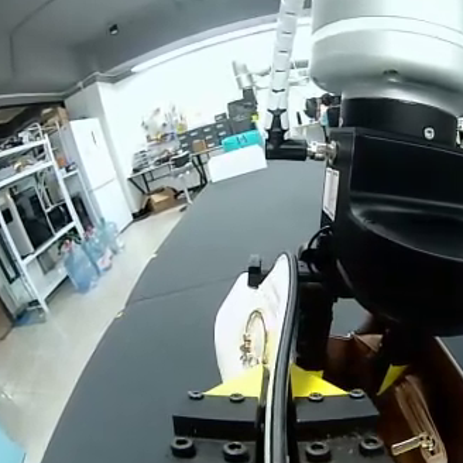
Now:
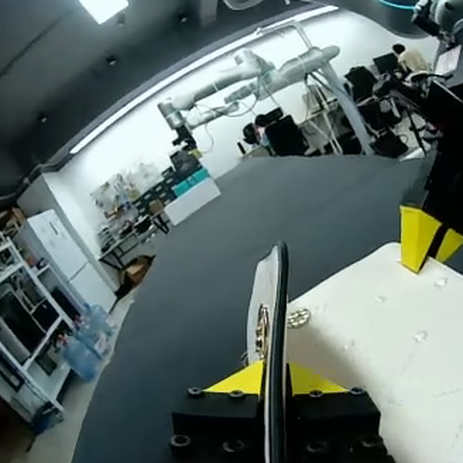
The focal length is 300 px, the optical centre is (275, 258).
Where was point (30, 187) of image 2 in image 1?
[82, 91]
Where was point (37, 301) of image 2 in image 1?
[56, 202]
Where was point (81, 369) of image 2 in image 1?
[77, 278]
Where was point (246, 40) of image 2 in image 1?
hidden
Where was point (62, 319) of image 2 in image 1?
[74, 226]
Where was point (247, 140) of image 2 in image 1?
[307, 112]
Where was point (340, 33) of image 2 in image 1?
hidden
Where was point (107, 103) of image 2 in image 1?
[183, 34]
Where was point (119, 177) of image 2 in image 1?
[172, 106]
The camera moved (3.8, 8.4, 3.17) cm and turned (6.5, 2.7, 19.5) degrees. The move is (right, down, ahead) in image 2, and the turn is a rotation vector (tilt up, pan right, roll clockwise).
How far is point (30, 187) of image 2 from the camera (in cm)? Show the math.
In image 1: (82, 91)
Lens distortion: too large to triangulate
Estimated depth ≈ 387.2 cm
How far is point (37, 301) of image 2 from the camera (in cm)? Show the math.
In image 1: (56, 202)
Lens distortion: too large to triangulate
Estimated depth ≈ 297.2 cm
